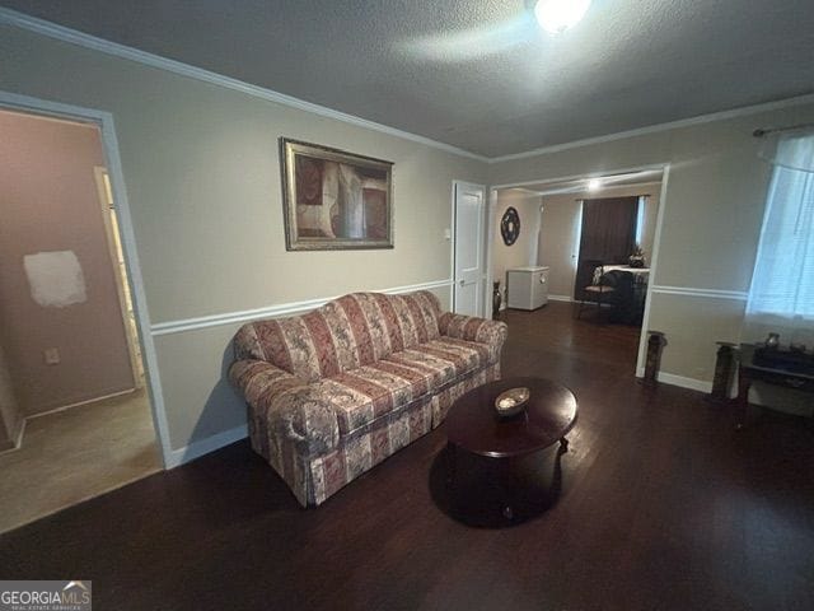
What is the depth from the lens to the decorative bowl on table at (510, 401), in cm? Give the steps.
Edges: (494, 401), (529, 401)
True size across the view ~ 19.6 cm
Size in pixels = 529 - 494 = 35 px
Focal length ~ 320 px
Depth = focal length * true size / size in pixels = 320 * 19.6 / 35 = 179.2 cm
